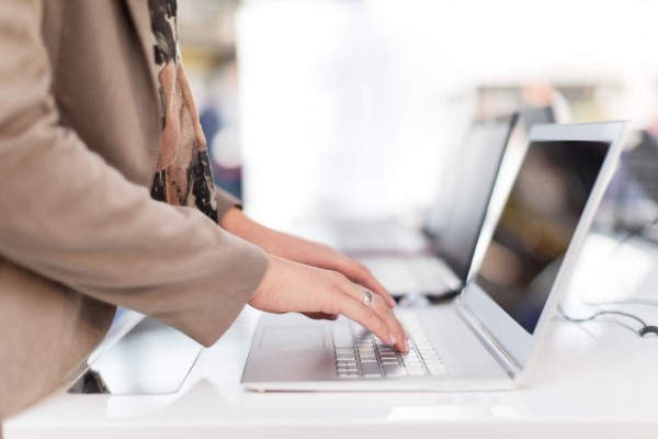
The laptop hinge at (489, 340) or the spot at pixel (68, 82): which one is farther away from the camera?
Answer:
The laptop hinge at (489, 340), it's more distant.
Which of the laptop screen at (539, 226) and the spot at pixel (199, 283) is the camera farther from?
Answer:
Farther: the laptop screen at (539, 226)
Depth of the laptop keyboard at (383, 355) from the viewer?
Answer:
About 30.6 inches.
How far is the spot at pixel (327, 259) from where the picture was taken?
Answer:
Approximately 36.6 inches.
